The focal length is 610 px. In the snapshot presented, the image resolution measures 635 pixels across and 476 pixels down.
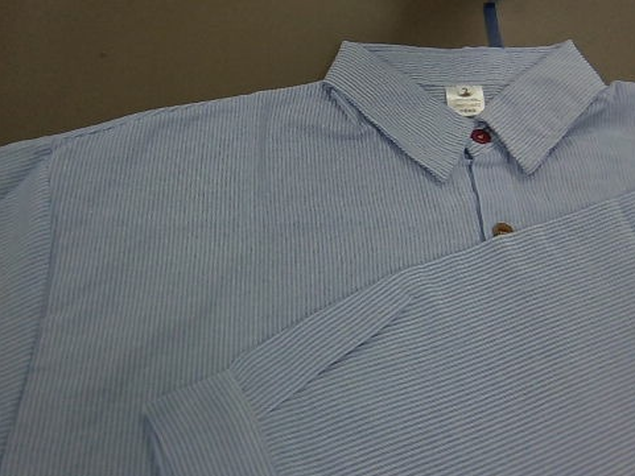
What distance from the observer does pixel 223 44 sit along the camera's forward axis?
0.417 meters

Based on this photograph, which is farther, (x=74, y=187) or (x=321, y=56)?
(x=321, y=56)

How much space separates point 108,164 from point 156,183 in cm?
3.1

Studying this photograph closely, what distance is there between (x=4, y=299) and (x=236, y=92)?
18.6 cm

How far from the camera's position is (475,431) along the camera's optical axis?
0.309m

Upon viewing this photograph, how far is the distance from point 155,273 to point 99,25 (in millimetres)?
196

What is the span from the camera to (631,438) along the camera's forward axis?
315 millimetres

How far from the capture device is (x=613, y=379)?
329 millimetres

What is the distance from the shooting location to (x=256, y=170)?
370 mm

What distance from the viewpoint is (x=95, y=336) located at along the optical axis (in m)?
0.315

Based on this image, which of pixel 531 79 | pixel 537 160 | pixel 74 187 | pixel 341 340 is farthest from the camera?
pixel 531 79

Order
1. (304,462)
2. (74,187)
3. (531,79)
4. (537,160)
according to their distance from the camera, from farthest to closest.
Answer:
(531,79) > (537,160) > (74,187) > (304,462)

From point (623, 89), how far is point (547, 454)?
0.866ft

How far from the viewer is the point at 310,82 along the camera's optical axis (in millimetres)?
409

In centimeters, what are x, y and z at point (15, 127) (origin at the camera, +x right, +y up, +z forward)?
(-18.6, 6.8, 37.2)

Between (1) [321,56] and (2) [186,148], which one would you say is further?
(1) [321,56]

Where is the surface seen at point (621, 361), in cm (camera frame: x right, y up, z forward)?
(16.4, -6.7, 33.4)

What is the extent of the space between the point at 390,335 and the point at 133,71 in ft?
0.784

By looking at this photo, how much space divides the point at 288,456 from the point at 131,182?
0.179 meters

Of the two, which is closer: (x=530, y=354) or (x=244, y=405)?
(x=244, y=405)

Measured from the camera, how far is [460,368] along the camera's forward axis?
324mm

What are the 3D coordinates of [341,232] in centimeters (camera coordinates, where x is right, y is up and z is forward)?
(1.4, 0.3, 35.5)

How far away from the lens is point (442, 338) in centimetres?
33.1
